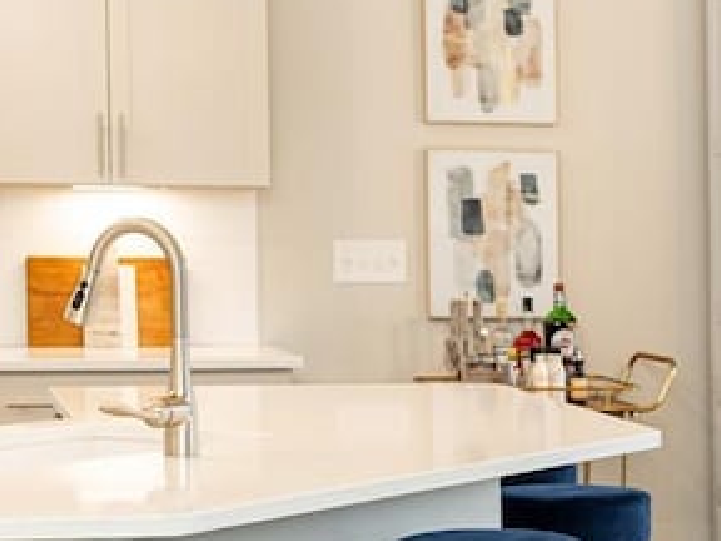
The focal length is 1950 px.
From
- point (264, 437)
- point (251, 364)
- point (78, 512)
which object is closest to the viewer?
point (78, 512)

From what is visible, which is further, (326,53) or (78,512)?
(326,53)

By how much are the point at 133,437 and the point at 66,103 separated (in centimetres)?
214

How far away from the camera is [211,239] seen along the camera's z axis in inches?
238

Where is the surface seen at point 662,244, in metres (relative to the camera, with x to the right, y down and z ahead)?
(0.98, -0.08, 6.27)

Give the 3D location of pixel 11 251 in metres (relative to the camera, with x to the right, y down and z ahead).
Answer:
(-1.05, -0.06, 5.96)

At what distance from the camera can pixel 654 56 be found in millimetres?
6258

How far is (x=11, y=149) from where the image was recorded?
5.68 meters

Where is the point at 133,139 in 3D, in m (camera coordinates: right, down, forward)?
(-0.66, -0.38, 5.72)

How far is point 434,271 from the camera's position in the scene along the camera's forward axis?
241 inches

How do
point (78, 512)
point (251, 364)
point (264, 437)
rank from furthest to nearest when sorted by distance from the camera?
1. point (251, 364)
2. point (264, 437)
3. point (78, 512)

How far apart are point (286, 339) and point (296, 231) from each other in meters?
0.33

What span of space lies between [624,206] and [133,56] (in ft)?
5.44

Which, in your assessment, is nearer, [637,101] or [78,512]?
[78,512]

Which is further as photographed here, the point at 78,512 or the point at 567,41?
the point at 567,41

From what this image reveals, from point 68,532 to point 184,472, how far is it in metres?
0.50

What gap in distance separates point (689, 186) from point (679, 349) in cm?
53

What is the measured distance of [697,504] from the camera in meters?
6.29

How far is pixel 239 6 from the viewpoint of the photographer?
577 cm

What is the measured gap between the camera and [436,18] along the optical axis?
613 centimetres

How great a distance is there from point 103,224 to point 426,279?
101 centimetres

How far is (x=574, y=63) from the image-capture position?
6224 mm

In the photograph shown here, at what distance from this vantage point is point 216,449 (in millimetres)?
3567
